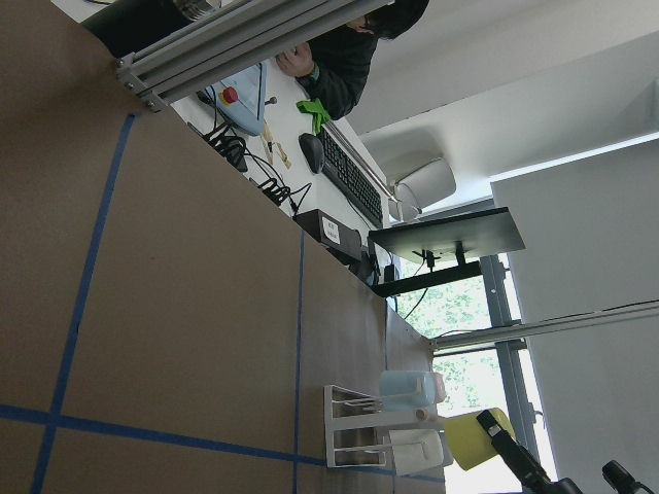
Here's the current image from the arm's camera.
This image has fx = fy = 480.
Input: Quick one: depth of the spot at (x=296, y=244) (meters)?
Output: 0.866 m
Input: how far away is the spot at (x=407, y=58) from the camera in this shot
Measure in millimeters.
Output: 2498 mm
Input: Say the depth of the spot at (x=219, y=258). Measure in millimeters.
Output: 656 mm
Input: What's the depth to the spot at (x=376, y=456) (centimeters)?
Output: 95.5 cm
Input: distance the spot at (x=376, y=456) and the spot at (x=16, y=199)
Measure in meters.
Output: 0.794 m
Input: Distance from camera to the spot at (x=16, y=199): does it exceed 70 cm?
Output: No
